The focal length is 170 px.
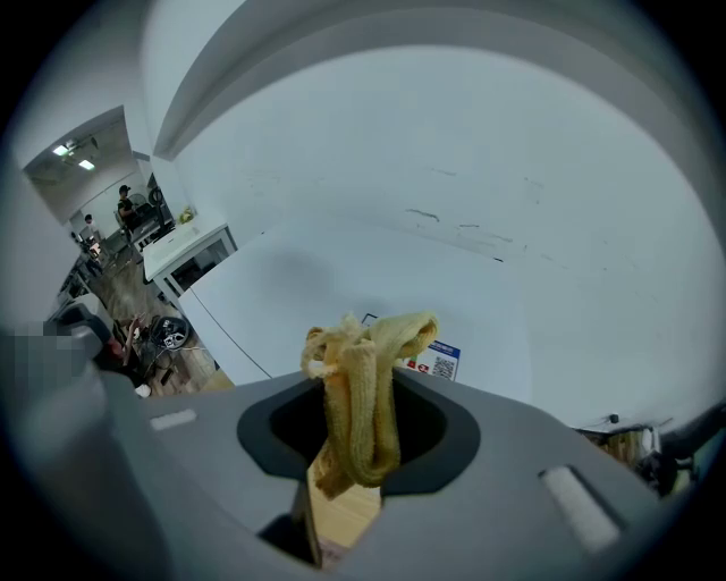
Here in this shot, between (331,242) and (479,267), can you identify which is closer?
(479,267)

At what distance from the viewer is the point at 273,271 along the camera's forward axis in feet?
0.71

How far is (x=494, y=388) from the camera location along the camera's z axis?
0.11 m

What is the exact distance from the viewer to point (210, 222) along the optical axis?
37.52 inches

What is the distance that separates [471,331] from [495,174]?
305mm

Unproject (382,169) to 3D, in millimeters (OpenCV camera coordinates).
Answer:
(43, -261, 341)

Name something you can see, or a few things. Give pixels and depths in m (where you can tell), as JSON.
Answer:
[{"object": "yellow cloth", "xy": [369, 340]}, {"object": "small rectangular printed sticker", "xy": [437, 361], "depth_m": 0.129}]

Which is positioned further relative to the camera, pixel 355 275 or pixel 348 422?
pixel 355 275

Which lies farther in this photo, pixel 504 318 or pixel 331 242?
pixel 331 242

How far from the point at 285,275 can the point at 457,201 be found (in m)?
0.35

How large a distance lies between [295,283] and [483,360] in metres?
0.21

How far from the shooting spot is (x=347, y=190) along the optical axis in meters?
0.41

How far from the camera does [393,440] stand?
7.0 cm

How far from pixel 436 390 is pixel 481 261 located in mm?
225

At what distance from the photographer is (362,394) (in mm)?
72

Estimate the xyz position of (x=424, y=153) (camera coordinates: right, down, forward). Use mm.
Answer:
(122, -263, 281)

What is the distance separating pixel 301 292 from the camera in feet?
0.62

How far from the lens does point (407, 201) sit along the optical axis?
1.184 feet
